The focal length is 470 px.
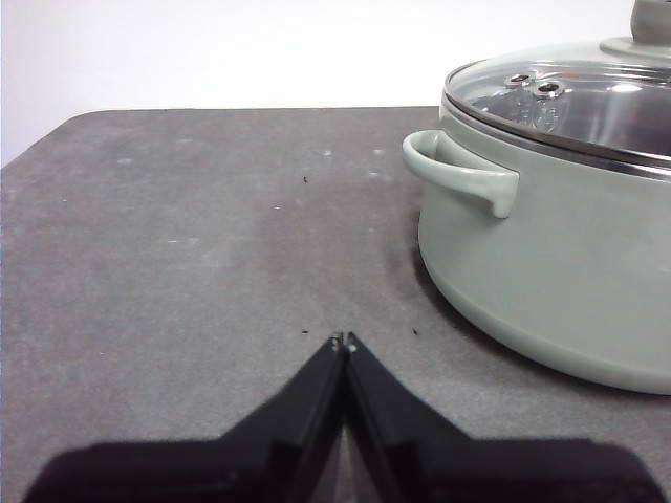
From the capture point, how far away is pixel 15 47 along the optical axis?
0.674m

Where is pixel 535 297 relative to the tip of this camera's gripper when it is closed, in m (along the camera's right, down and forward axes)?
(0.098, -0.004, 0.110)

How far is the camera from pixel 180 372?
0.911 feet

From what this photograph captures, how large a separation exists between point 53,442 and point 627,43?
38.5 cm

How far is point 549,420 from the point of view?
0.251 metres

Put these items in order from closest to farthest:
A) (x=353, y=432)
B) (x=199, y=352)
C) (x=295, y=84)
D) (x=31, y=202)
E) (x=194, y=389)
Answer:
(x=353, y=432), (x=194, y=389), (x=199, y=352), (x=31, y=202), (x=295, y=84)

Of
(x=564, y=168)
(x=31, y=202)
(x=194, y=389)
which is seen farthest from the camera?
(x=31, y=202)

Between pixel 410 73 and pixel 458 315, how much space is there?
53.6 cm

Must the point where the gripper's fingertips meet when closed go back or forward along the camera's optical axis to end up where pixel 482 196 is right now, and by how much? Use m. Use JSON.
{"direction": "forward", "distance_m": 0.098}

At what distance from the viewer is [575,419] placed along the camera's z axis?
0.252 metres

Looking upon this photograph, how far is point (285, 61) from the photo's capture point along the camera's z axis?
2.373ft

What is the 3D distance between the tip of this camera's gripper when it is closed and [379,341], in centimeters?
17.3

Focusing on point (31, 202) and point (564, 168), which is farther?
point (31, 202)

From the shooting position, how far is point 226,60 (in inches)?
28.16

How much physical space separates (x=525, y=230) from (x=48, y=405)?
265 mm

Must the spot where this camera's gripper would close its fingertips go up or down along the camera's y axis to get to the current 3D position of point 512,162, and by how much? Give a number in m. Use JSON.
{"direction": "up", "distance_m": 0.069}

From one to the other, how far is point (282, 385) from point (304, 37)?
0.590 m

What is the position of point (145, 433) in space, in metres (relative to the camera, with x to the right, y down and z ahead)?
(-0.101, 0.092, 0.243)

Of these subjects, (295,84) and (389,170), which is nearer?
(389,170)

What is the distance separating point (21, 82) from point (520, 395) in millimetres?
788

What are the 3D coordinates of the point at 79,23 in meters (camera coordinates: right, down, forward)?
(-0.371, -0.322, 0.670)

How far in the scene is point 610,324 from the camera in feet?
0.742

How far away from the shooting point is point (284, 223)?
43.1cm

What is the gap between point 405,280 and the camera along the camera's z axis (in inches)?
14.05

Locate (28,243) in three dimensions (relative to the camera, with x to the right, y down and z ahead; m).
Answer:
(-0.261, -0.007, 0.397)

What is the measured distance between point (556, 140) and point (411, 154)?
0.228ft

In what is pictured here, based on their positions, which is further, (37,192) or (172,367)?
(37,192)
